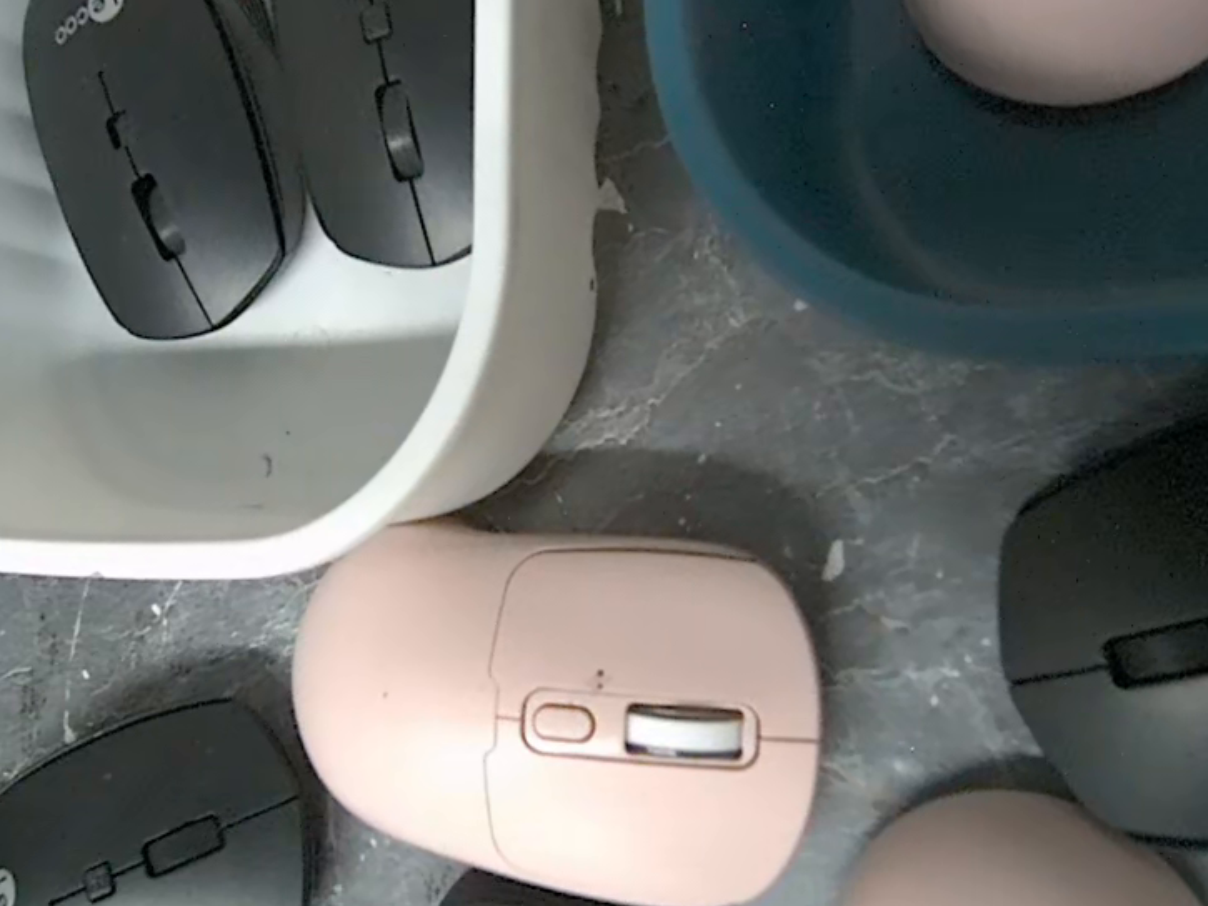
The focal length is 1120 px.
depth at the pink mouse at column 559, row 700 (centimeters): 18.6
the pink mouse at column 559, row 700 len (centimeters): 9.9
